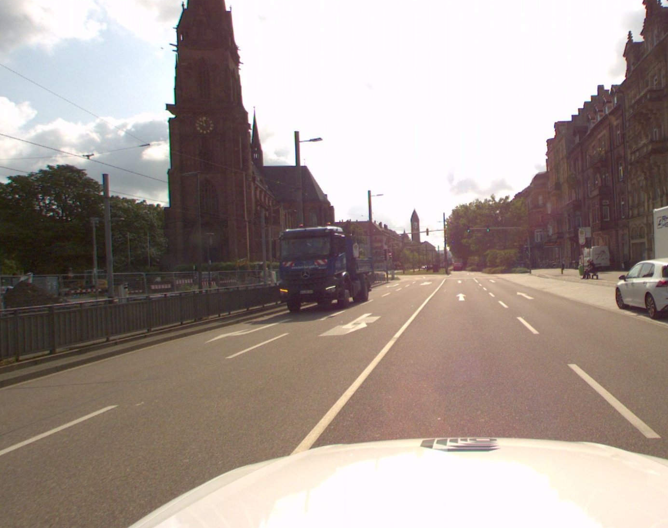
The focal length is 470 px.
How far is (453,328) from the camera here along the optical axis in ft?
34.8

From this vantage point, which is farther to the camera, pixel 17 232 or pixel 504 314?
pixel 17 232

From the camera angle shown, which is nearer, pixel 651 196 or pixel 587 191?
pixel 651 196

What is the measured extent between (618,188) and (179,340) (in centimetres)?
4239

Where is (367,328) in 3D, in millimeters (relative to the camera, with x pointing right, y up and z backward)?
(940, -1617, -11978)

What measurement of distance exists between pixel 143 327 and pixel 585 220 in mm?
53270

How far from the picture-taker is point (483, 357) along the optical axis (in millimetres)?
7360

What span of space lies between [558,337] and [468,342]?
1.81 m

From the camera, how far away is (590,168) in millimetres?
45684

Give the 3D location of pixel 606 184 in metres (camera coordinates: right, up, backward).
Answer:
(28.12, 8.14, -43.19)

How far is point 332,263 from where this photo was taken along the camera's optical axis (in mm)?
20030

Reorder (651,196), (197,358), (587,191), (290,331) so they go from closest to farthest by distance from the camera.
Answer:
1. (197,358)
2. (290,331)
3. (651,196)
4. (587,191)

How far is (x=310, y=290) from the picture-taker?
2026cm

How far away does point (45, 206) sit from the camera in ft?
36.8

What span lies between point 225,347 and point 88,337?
2.86 m

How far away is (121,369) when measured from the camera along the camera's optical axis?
32.0ft

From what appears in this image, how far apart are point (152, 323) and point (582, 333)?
1079cm

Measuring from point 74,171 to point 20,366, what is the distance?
84349mm

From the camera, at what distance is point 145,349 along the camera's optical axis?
486 inches

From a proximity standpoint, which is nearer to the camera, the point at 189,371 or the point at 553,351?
the point at 553,351

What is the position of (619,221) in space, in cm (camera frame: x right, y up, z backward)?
(2784, 417, -4066)

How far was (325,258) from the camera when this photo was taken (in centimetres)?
1996

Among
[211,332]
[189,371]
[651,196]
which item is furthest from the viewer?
[651,196]
